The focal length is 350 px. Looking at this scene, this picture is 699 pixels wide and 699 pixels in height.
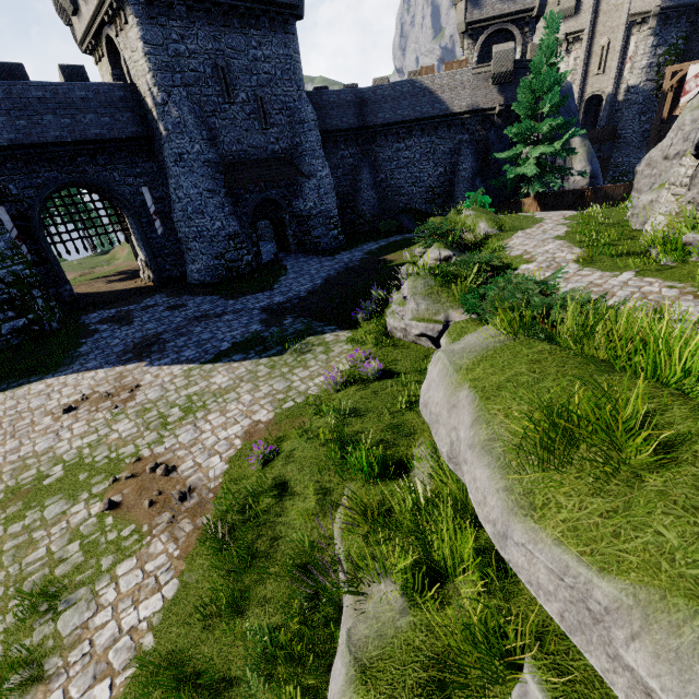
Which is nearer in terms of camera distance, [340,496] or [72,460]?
[340,496]

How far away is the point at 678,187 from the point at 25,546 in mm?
17955

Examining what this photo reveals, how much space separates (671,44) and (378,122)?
27.8m

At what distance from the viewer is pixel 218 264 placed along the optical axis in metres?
22.1

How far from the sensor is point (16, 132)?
17.4 metres

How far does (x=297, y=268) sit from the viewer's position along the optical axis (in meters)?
22.9

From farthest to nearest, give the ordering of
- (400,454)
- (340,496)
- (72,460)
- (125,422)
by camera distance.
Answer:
(125,422) → (72,460) → (400,454) → (340,496)

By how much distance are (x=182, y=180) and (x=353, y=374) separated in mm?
17951

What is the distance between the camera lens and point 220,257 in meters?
22.1

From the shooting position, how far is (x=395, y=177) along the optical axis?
30.0 metres

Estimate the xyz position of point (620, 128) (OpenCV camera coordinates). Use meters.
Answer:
(26.82, -21.85, 34.53)

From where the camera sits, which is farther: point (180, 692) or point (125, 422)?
point (125, 422)

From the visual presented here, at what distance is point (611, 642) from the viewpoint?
6.46 feet

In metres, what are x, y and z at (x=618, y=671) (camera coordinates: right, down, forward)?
(1.48, 1.77, 1.92)

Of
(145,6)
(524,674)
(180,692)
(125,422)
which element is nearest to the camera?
(524,674)

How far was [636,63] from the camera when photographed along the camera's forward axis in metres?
32.1

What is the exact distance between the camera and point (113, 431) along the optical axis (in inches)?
365

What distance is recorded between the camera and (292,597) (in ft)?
16.4

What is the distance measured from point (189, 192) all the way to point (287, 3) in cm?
1289

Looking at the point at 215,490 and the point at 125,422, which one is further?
the point at 125,422

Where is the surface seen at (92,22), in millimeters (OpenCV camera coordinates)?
(-14592, -18558, 19828)

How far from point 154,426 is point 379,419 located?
605cm

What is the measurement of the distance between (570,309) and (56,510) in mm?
10155
